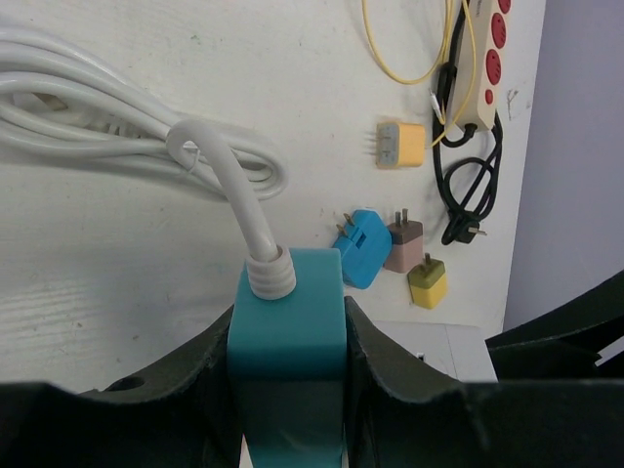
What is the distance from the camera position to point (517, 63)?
0.56m

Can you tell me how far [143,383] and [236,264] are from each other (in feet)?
0.67

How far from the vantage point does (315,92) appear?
30.6cm

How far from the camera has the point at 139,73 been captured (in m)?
0.22

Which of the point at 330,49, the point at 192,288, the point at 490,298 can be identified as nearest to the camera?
the point at 192,288

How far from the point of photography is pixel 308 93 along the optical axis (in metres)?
0.30

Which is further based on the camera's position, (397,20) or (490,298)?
(490,298)

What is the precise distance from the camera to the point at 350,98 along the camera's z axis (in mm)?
333

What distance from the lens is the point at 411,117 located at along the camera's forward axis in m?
0.40

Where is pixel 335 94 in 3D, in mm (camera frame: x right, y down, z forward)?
(20, -117, 320)

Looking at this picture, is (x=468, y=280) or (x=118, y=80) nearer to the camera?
(x=118, y=80)

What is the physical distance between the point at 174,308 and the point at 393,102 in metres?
0.28

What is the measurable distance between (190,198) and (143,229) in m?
0.04

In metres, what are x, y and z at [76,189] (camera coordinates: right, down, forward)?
(-0.126, -0.024, 0.204)

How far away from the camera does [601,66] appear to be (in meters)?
0.60

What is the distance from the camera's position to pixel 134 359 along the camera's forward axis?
23.6cm

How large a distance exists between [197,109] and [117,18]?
0.203 feet

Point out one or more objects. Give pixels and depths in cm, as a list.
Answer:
- brownish-pink plug [402,244]: 37.0 cm
- bundled coil [97,107]: 18.7 cm
